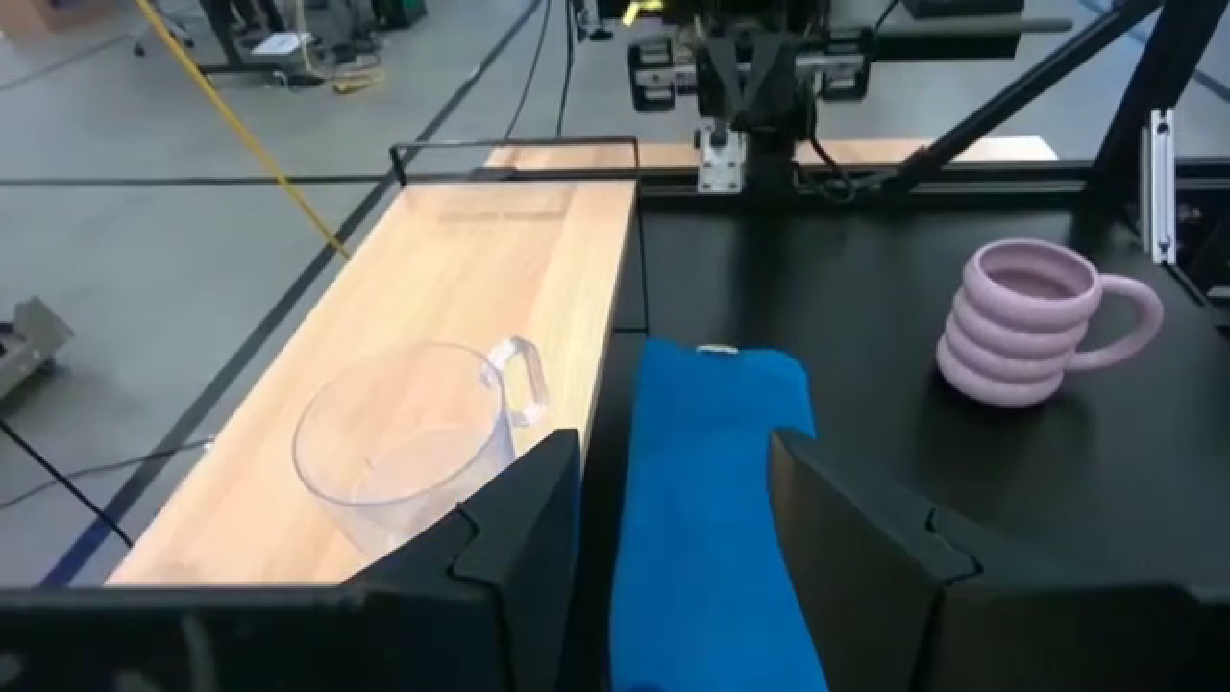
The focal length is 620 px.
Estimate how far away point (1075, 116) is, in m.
2.377
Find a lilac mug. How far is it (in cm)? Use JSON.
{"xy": [1027, 300], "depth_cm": 41.7}
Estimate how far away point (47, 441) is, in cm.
172.2
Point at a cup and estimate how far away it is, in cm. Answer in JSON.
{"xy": [404, 433], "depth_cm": 22.8}
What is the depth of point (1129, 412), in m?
0.468
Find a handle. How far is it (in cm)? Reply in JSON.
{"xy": [1125, 287], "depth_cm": 43.1}
